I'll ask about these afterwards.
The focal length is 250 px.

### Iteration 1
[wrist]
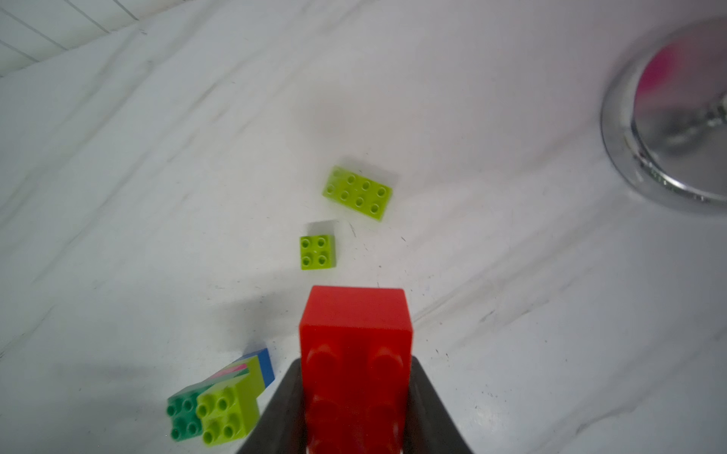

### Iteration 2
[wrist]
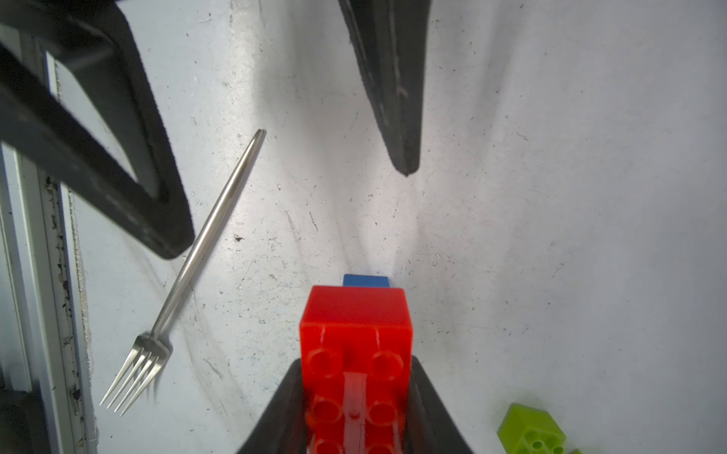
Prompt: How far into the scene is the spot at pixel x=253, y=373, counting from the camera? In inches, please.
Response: 8.0 inches.

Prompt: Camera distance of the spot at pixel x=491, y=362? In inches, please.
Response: 7.7 inches.

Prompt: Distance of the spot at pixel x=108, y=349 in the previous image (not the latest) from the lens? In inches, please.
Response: 12.2 inches.

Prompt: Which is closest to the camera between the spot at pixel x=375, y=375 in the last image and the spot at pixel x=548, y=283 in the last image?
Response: The spot at pixel x=375, y=375 in the last image.

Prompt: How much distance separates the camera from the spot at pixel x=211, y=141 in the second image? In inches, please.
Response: 6.4 inches.

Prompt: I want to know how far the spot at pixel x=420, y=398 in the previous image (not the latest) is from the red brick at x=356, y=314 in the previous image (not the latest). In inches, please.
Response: 1.1 inches.

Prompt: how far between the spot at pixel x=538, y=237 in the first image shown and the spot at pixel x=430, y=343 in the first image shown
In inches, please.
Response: 5.4 inches.

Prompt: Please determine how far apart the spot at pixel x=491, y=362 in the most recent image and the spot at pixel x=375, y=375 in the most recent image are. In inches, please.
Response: 6.7 inches.

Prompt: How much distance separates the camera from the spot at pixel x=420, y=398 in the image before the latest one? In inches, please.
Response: 2.8 inches.

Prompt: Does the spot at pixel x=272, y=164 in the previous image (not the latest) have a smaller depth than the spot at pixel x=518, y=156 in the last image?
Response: Nope.

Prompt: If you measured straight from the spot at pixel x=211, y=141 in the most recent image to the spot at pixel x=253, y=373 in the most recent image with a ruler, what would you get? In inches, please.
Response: 6.5 inches.

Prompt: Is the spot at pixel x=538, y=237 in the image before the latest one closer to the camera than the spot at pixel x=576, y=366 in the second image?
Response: Nope.

